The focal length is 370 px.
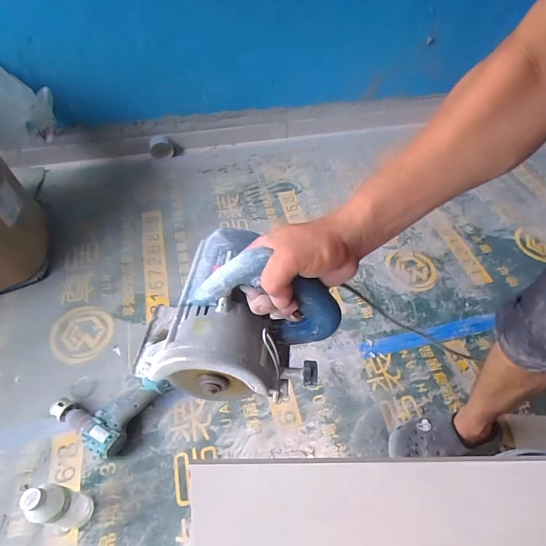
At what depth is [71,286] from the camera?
1057 mm

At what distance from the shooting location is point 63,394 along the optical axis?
2.874ft

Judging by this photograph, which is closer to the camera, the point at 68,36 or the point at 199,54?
the point at 68,36

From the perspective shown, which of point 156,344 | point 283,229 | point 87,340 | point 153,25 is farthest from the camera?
point 153,25

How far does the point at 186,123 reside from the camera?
1421 millimetres

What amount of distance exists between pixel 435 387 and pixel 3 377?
3.524 feet

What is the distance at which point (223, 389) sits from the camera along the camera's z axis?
0.381m

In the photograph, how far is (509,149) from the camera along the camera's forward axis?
32.6cm

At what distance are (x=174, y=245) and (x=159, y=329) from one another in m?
0.778

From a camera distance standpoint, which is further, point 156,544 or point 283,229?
point 156,544

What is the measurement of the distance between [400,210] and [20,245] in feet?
3.386

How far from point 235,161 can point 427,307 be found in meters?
0.897

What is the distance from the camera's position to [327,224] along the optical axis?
328 mm

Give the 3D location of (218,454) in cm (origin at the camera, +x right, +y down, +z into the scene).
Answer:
(-12.1, 40.2, 80.7)

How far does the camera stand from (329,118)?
63.15 inches

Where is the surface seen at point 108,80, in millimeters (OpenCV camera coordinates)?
(-630, -739, 1401)

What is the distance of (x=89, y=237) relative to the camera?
1.183m

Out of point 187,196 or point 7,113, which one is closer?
point 7,113

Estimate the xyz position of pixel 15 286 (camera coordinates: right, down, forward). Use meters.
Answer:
(-0.716, 0.039, 1.013)

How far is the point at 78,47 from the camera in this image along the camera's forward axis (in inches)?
48.51

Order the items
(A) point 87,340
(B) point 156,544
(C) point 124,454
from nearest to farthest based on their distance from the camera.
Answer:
(B) point 156,544, (C) point 124,454, (A) point 87,340

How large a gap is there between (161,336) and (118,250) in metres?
0.818

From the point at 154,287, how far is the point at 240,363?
0.802 metres
